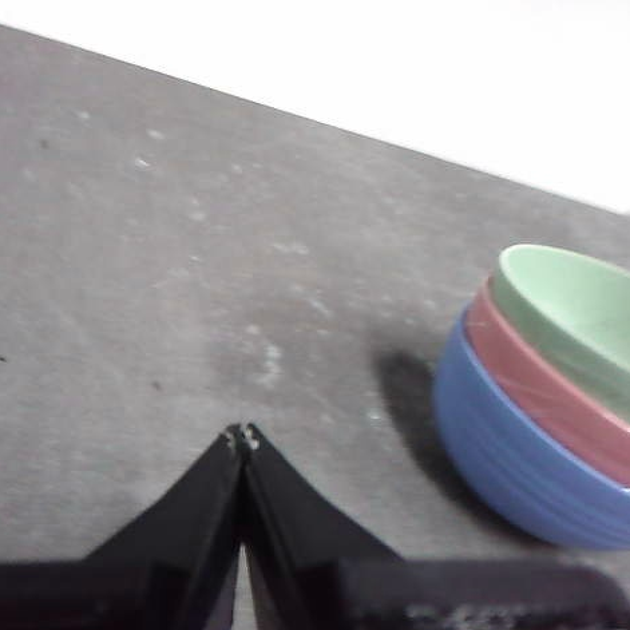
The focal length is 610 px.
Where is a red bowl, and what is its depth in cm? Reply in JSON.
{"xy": [610, 444], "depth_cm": 24.3}
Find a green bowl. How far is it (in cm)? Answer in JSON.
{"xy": [589, 313], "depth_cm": 35.0}
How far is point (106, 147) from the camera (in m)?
0.515
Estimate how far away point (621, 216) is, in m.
0.971
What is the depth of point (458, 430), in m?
0.292
